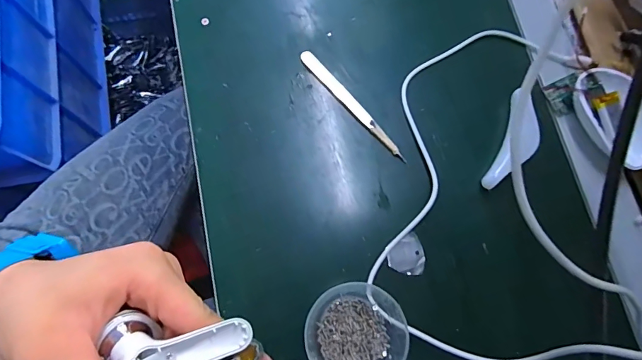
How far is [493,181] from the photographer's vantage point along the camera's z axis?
316 mm

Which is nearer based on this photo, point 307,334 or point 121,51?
point 307,334

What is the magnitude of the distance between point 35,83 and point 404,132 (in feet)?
1.664

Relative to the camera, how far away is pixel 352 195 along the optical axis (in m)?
0.328

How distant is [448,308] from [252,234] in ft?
0.527

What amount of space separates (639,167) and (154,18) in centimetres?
98.5

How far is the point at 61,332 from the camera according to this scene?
0.595 feet

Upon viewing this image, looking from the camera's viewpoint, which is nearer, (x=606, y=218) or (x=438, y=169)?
(x=606, y=218)

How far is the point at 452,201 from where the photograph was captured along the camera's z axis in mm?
339

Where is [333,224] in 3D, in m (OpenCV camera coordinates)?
(0.010, 0.035, 0.323)

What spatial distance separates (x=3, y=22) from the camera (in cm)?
49.9

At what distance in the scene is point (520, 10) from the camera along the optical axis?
14.69 inches

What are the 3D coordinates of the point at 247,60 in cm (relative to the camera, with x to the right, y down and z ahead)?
(-6.4, -10.4, 35.5)

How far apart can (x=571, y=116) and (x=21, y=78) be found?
0.627 meters

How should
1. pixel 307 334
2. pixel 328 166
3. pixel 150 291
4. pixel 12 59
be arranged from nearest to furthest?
pixel 150 291
pixel 307 334
pixel 328 166
pixel 12 59

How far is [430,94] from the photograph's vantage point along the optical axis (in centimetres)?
34.8

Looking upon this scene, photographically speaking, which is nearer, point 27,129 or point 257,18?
point 257,18

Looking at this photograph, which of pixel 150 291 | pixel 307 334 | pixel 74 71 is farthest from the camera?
pixel 74 71

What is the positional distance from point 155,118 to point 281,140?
0.311 meters

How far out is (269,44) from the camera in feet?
1.178

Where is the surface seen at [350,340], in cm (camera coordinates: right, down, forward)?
(2.0, 11.0, 27.8)

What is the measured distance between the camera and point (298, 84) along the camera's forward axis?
348mm

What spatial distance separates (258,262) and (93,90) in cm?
59.1
